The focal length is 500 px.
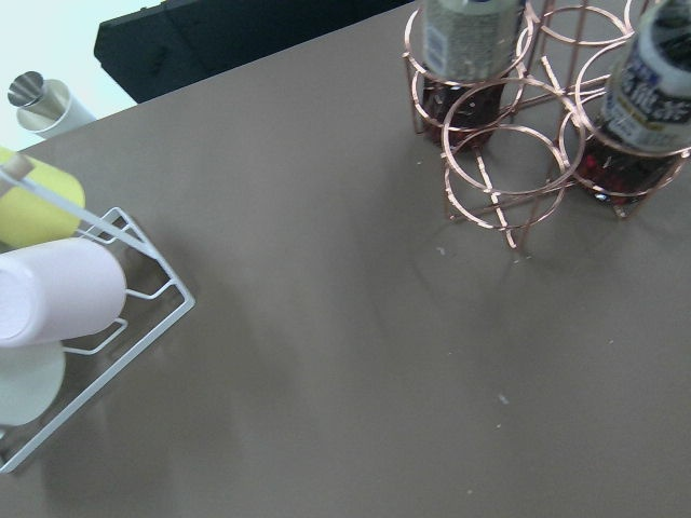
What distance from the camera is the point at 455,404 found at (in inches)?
15.15

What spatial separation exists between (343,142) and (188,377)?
254 millimetres

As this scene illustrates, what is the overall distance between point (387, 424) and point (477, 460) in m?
0.07

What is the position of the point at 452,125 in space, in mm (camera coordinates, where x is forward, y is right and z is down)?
(394, 84, -107)

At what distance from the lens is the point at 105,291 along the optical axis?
1.178ft

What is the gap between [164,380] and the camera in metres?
0.44

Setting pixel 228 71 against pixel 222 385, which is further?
pixel 228 71

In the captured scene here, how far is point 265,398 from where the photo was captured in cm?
41.6

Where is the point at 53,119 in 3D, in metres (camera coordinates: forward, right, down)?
(0.601, -0.351, -0.171)

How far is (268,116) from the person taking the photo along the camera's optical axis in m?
0.50

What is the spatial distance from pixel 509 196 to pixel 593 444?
201 millimetres

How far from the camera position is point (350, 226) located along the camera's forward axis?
0.45 m

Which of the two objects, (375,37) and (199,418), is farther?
(375,37)

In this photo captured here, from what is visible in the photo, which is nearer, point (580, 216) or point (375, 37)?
point (580, 216)

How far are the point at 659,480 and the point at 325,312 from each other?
269 millimetres

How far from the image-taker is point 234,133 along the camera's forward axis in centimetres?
50.0

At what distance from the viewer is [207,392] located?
427mm

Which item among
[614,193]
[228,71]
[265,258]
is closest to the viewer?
[614,193]

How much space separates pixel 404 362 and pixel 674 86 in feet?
0.84

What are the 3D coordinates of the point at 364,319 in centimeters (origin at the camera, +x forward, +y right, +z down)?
(41.9, 1.5, 4.9)

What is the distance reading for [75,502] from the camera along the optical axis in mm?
422

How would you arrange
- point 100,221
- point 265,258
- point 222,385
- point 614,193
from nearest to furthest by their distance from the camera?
1. point 614,193
2. point 100,221
3. point 222,385
4. point 265,258

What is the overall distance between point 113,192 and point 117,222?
0.04m
